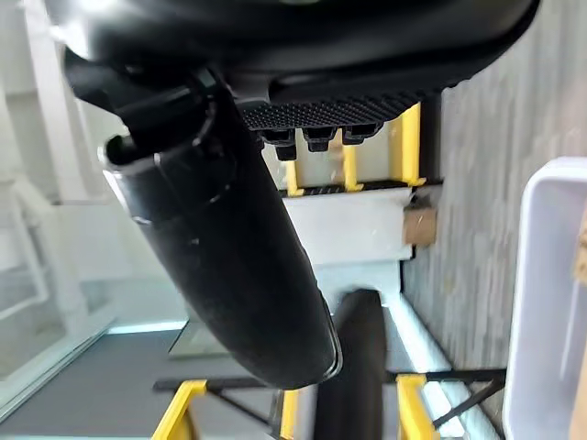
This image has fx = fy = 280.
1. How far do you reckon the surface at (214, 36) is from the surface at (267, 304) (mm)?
I get 57 mm.
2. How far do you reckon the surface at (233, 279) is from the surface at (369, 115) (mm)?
I get 56 mm.
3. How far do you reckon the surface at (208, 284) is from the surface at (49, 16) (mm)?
I get 55 mm.
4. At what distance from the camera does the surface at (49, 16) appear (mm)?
The surface at (49, 16) sits about 42 mm away.
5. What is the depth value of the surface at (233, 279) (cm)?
About 6.6 cm from the camera.
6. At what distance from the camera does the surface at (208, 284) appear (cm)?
The surface at (208, 284) sits about 6.6 cm away.
